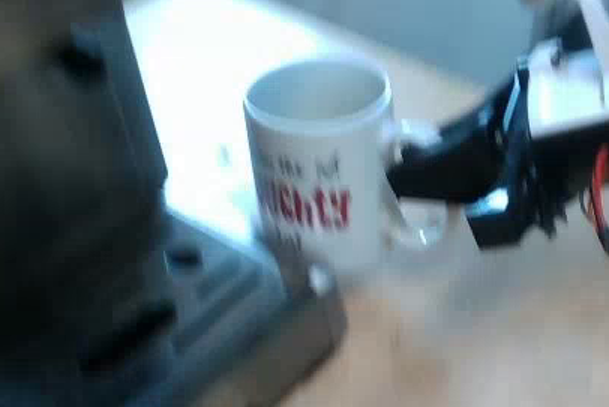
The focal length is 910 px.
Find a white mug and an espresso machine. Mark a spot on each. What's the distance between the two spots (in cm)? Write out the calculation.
White mug: at (324, 131), depth ≈ 46.5 cm
Espresso machine: at (87, 337), depth ≈ 43.5 cm
Offset in the image plane ≈ 15.1 cm
Depth offset = 46.5 − 43.5 = 3.0 cm
Distance = √(offset in the image plane² + depth offset²) = √(15.1² + 3.0²) = 15.4 cm
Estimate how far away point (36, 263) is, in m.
0.464
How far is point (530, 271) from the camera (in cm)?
57.4
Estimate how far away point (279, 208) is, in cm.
50.8
